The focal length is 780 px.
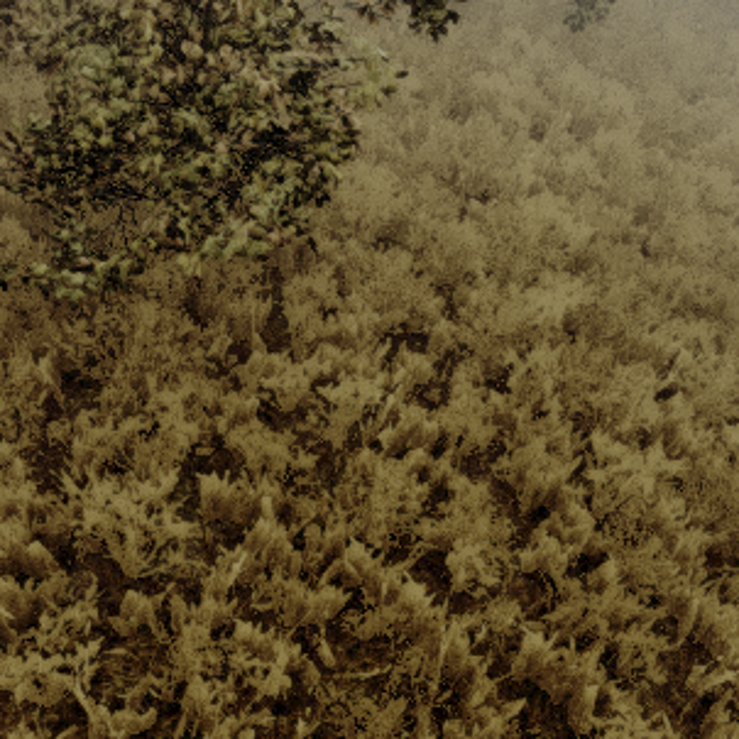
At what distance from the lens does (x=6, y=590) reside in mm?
3512

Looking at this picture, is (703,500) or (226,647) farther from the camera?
(703,500)

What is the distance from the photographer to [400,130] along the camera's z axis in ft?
25.7

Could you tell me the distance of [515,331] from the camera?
566 centimetres

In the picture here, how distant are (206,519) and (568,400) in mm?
2537

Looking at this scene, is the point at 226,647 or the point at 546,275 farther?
the point at 546,275

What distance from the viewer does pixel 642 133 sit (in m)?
9.64

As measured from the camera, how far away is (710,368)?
6018 mm

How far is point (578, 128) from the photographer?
961 centimetres

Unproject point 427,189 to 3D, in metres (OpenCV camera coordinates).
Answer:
(0.52, -1.61, 6.94)

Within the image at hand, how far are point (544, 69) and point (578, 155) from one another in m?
3.06

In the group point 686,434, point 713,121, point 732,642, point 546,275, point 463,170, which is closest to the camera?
point 732,642

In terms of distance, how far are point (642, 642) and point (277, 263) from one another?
3.83m

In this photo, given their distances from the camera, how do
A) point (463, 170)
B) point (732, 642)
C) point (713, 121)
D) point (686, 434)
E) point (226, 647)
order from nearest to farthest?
point (226, 647) → point (732, 642) → point (686, 434) → point (463, 170) → point (713, 121)

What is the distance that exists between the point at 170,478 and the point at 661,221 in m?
6.07

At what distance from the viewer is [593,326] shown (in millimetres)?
6396

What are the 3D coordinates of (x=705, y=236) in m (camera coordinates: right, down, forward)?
(3.18, -1.26, 7.25)

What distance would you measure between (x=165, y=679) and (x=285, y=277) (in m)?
3.44

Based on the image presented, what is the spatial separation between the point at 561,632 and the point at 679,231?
4475 millimetres

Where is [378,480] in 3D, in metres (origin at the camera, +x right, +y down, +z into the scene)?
(0.05, 0.59, 4.19)

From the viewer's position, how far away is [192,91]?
3877mm

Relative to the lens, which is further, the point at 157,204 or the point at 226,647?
the point at 157,204

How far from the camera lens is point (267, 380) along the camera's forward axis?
4.79 m
